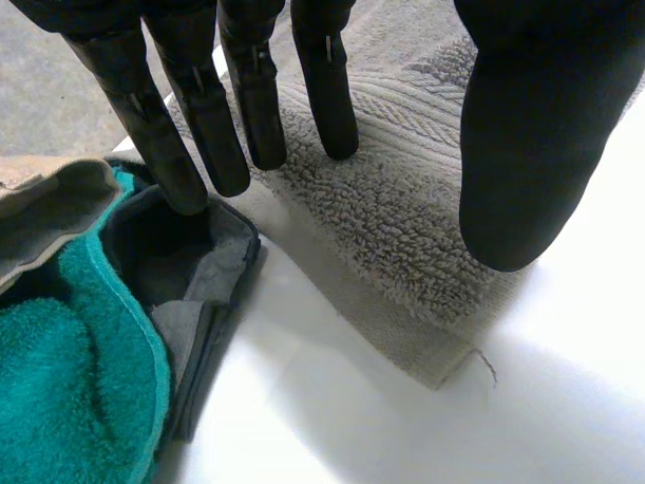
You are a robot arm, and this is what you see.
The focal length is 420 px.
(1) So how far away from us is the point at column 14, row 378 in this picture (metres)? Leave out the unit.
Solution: 0.152
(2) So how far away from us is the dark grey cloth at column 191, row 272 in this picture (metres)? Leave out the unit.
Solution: 0.207
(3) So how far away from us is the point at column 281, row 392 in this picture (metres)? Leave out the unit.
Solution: 0.143
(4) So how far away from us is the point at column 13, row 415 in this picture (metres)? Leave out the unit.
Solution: 0.143
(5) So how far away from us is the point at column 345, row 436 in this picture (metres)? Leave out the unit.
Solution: 0.124
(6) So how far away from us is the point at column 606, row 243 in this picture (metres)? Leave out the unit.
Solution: 0.134
